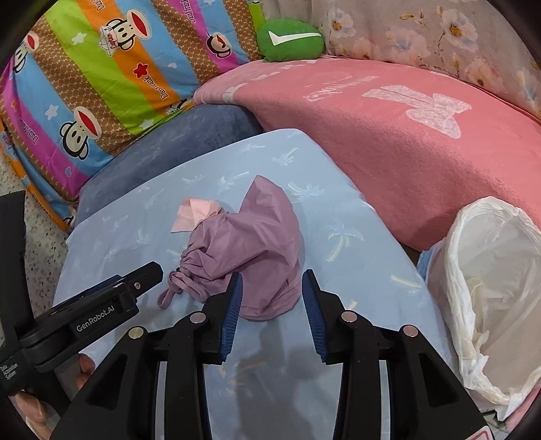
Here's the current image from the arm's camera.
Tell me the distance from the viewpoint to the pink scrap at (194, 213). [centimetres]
About 27 cm.
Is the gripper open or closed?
The gripper is open.
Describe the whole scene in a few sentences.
A black gripper reaches over a light blue surface with a faint palm-tree pattern, where a crumpled mauve cloth and a small pale pink piece lie. Around it are a colourful striped cover with cartoon faces, a pink cover with pale butterfly shapes, and a white plastic bag or bag-lined bin on the right. A small green item with a white mark rests near the top, and part of a person's hand shows at the lower left.
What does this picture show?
It shows a black gripper above a crumpled mauve cloth on a light blue patterned surface, with colourful bedding behind and a white plastic bag to the right.
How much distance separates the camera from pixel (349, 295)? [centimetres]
Close to 17 cm.
